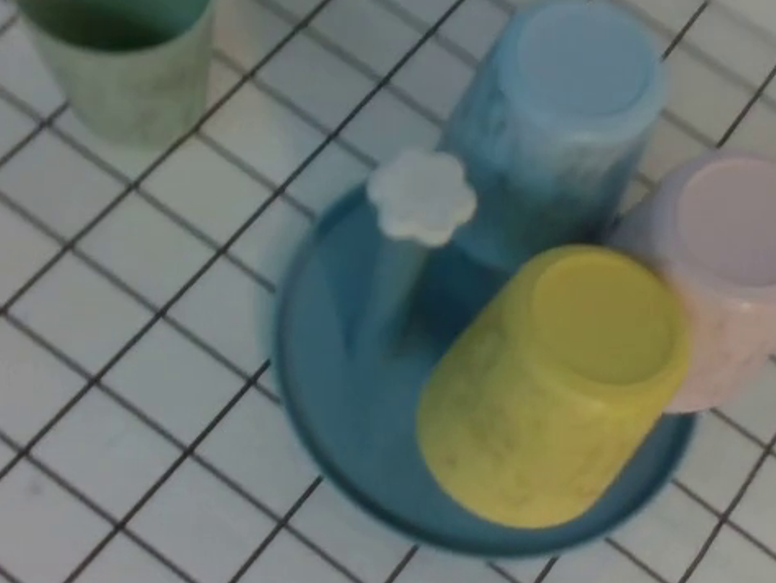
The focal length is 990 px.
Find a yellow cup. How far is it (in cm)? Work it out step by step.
Pixel: (557, 388)
Endpoints: (471, 324), (636, 448)
Size in pixels = sqrt((636 - 471)^2 + (448 - 324)^2) = 206 px
Actual size ≈ 6.4 cm
Distance from the camera = focal length * actual size / size in pixels = 990 * 6.4 / 206 = 30.8 cm
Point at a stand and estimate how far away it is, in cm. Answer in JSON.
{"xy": [331, 372], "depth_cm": 42.3}
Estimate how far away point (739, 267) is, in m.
0.32
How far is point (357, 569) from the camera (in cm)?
40.1
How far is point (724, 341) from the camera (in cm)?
32.6
